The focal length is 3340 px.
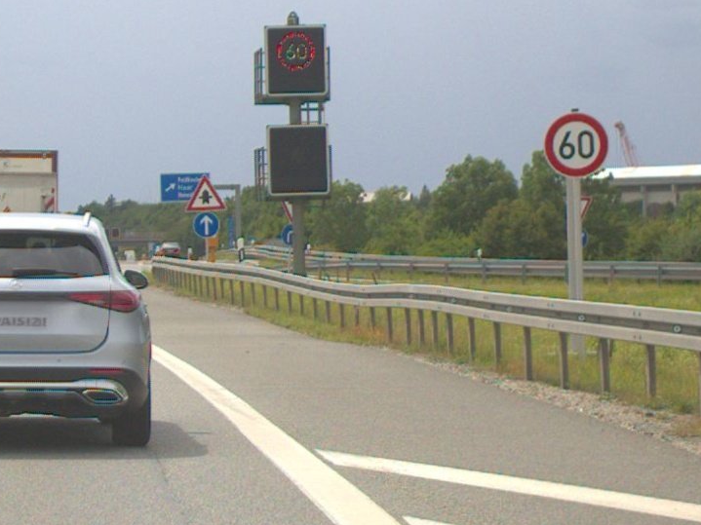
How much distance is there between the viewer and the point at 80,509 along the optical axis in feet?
60.6

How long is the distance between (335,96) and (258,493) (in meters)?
56.8

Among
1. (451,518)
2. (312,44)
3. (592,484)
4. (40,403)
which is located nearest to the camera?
(451,518)

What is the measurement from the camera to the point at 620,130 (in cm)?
3794

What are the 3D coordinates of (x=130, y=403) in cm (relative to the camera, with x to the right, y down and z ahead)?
(-141, 91, 2144)

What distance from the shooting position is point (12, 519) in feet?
57.9

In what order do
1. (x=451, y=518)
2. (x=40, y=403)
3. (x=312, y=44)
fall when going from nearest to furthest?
(x=451, y=518) → (x=40, y=403) → (x=312, y=44)

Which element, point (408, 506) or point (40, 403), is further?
point (40, 403)

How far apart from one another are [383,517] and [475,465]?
12.9 ft

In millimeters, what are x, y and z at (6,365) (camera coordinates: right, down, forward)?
(-2214, 662, 21419)

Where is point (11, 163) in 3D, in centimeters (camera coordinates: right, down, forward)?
(-676, -196, 6628)

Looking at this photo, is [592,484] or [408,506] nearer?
[408,506]

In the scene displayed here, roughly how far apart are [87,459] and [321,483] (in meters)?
3.13

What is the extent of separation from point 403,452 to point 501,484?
3.45 m

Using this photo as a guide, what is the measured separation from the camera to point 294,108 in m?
78.5

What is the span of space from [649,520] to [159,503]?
9.39 feet

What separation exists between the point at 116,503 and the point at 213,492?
0.82 m

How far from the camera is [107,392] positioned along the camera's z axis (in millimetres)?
21427

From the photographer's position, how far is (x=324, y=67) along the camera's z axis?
7642cm

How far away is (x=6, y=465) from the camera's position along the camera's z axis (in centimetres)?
2189

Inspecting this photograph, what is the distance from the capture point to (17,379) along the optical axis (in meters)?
21.4

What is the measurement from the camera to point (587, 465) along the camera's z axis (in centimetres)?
2182

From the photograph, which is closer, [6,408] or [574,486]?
[574,486]
